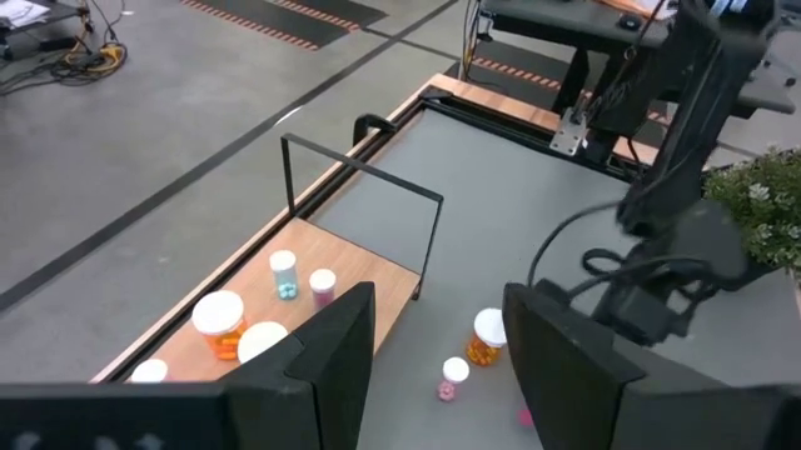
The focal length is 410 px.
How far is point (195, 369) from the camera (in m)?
0.396
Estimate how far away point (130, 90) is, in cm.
207.9
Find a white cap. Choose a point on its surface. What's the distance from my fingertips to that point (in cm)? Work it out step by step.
Where the fingertips would meet: at (441, 300), depth ≈ 11.0 cm
White cap: at (218, 311), depth ≈ 36.6 cm
Ahead = object depth - fingertip depth = 36.6 - 11.0 = 25.6 cm
Right of the fingertips ≈ -17.8 cm
Down from the fingertips ≈ 5.6 cm
Straight-line distance = √(ahead² + right² + down²) = √(25.6² + (-17.8)² + 5.6²) = 31.7 cm
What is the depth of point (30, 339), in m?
1.264
